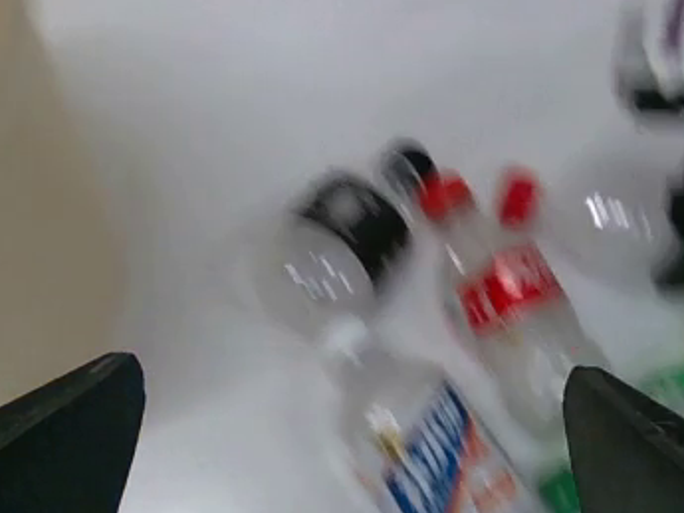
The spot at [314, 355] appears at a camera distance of 17.6 inches.
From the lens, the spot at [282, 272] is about 16.6 inches away.
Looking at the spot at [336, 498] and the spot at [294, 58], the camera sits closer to the spot at [336, 498].
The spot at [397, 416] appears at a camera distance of 16.1 inches.
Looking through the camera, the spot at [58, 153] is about 11.2 inches away.
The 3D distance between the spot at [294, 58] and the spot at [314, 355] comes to 8.1 inches.
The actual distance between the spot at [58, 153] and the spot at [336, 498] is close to 9.2 inches.
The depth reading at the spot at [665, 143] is 20.7 inches.
